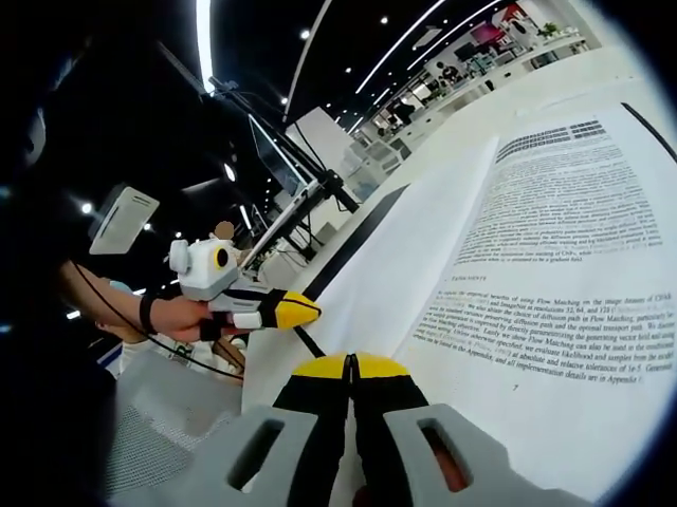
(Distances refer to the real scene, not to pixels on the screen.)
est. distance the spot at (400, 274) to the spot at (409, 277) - 1.7 cm.
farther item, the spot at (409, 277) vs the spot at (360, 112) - The spot at (360, 112).
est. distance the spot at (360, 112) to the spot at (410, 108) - 131.8 cm.
